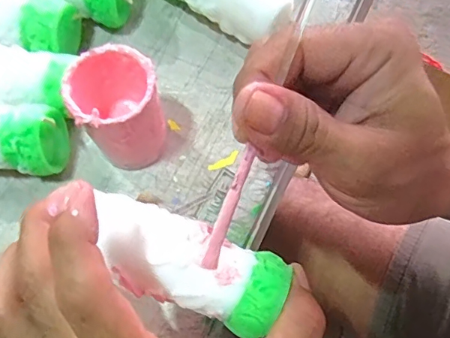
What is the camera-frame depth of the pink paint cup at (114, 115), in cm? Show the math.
Edge pixels: (118, 44), (119, 168)
Actual size across the view: about 7.5 cm
Apparent size = sqrt((119 - 118)^2 + (168 - 44)^2) = 124 px
Focal length: about 470 px
Depth = focal length * actual size / apparent size = 470 * 7.5 / 124 = 28.4 cm
